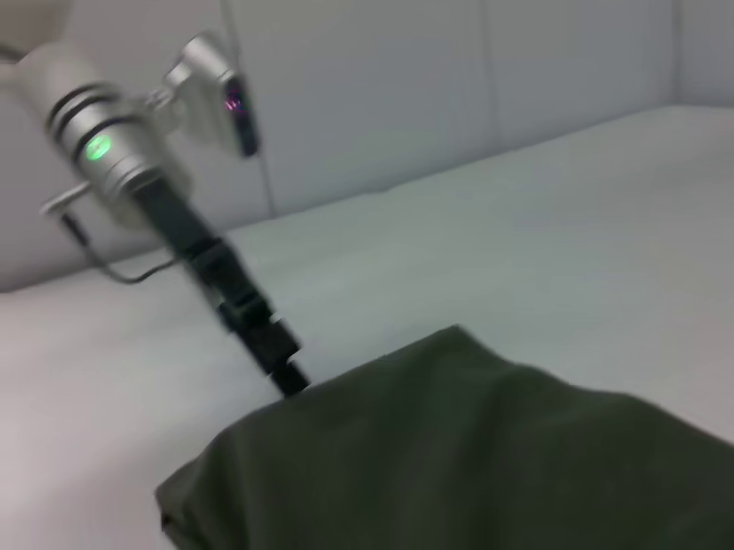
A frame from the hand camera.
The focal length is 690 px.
- Of the spot at pixel column 497, row 484 and the spot at pixel column 647, row 375, which has the smaller depth?
A: the spot at pixel column 497, row 484
B: the spot at pixel column 647, row 375
- A
- What's the range from the camera to the spot at pixel column 368, row 160?
A: 1.793m
B: 1.009m
- B
- Depth of the spot at pixel column 380, row 96 from the viewer?
A: 0.459m
B: 0.674m
C: 0.991m
- C
- Give me the range from the camera to the spot at pixel column 374, row 360.
A: 0.510m
B: 0.275m
- A
